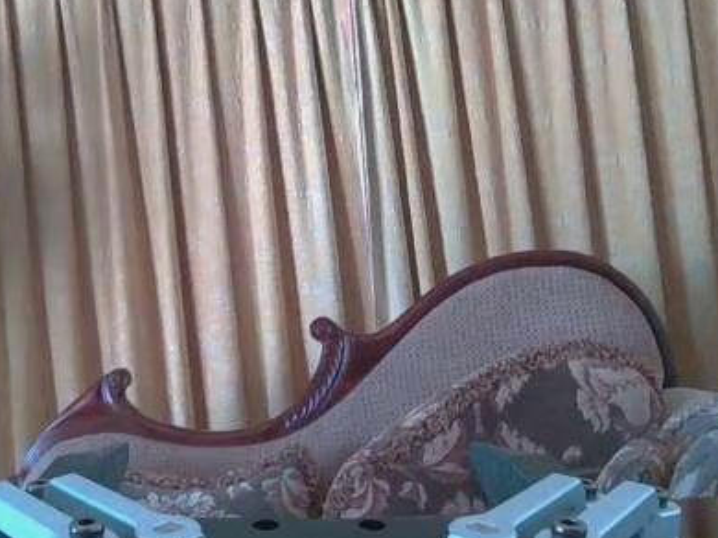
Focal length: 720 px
What distance separates the spot at pixel <409, 21> from the camera?
8.0 feet
how far apart the spot at pixel <564, 446> and the spot at pixel <328, 15>
5.2 feet
At what distance from the camera does the spot at pixel <588, 98> appear?
8.0 feet
Distance of the spot at pixel <588, 98> relative to the spot at pixel <251, 104>?
3.6 feet
How far from the spot at pixel <321, 273> is the spot at pixel <321, 175>?
1.0 feet
Tell me the distance from the camera to the spot at pixel <321, 273>.
7.7 feet
How far does the spot at pixel <321, 175> lie from the point of view of this shot?
7.7 feet
